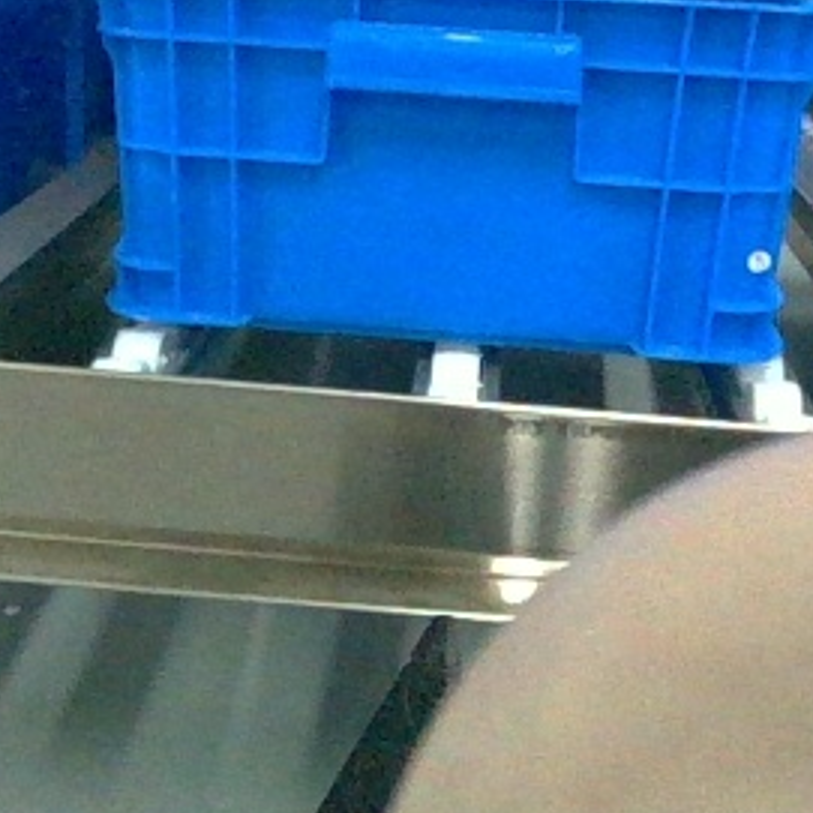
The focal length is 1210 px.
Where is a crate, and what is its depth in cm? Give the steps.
Position in the image: (409, 124)
Opposite edges: (117, 102), (796, 151)
Apparent size = √((796 - 117)² + (151 - 102)²) = 681 px
True size ≈ 28.9 cm
Distance from the camera = focal length · true size / apparent size = 1210 · 28.9 / 681 = 51.3 cm
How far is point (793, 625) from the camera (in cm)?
7.0
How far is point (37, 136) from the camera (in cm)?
69.3
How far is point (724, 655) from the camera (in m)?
0.070
